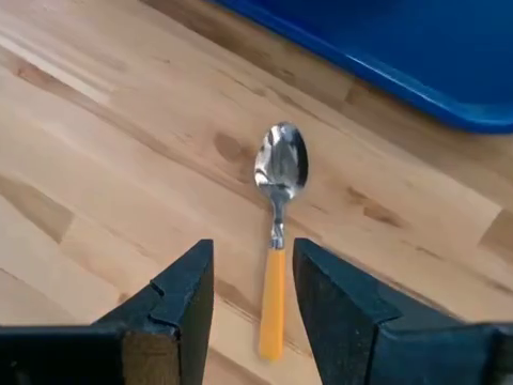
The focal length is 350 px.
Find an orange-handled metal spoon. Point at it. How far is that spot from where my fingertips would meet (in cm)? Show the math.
Where the fingertips would meet: at (256, 252), depth ~ 10.9 cm
Orange-handled metal spoon: at (277, 230), depth ~ 28.3 cm
Forward = object depth - fingertip depth = 28.3 - 10.9 = 17.4 cm
Right of the fingertips ~ 3.4 cm
Down from the fingertips ~ 1.2 cm
Distance = sqrt(forward**2 + right**2 + down**2) = sqrt(17.4**2 + 3.4**2 + 1.2**2) = 17.8 cm
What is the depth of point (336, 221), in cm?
27.9
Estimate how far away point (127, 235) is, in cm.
30.3
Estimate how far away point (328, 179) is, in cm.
27.7
